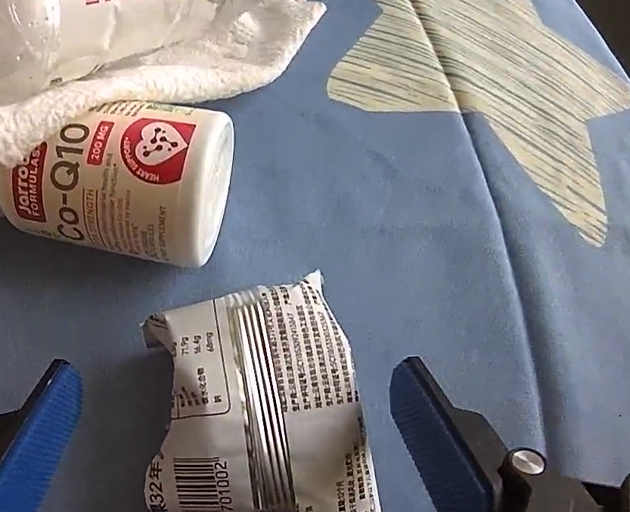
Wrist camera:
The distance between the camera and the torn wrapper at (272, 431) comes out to 10.4 cm.
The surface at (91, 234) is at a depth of 11.7 cm.
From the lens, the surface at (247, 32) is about 18.8 cm away.
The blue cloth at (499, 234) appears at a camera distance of 17.2 cm.
